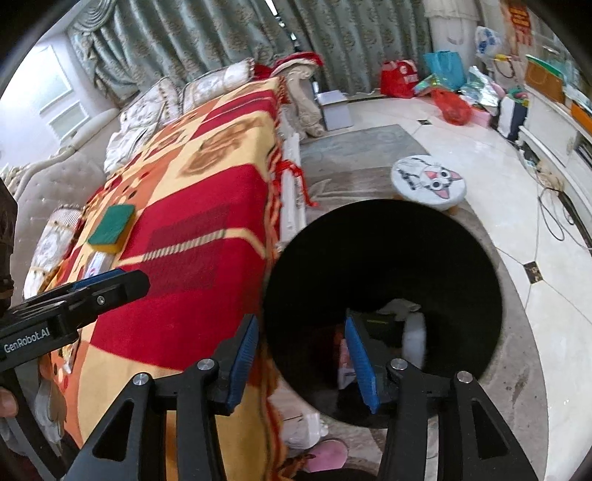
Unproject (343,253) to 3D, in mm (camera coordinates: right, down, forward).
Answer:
(51, -11, 250)

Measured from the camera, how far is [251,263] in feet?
0.711

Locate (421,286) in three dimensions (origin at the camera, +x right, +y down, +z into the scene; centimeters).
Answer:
(16.0, 3.0, 26.2)

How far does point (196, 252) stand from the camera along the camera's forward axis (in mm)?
227

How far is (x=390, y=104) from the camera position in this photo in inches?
52.78

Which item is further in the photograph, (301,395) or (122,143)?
(122,143)

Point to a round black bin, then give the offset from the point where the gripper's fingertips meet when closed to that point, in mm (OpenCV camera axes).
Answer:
(380, 296), offset (117, 10, 179)

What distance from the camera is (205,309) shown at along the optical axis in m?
0.184

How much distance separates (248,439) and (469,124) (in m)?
1.833

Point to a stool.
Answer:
[430, 181]

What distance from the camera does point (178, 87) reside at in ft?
4.292

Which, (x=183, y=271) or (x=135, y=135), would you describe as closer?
(x=183, y=271)

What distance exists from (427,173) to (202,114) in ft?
2.676

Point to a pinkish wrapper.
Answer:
(346, 359)

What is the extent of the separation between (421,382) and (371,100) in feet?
6.708

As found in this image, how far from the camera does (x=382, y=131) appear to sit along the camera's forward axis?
111.8cm

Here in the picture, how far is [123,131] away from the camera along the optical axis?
1.287 meters

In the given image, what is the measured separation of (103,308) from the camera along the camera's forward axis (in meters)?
0.104

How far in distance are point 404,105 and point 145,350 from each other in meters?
1.953

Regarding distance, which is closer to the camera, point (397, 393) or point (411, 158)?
point (397, 393)
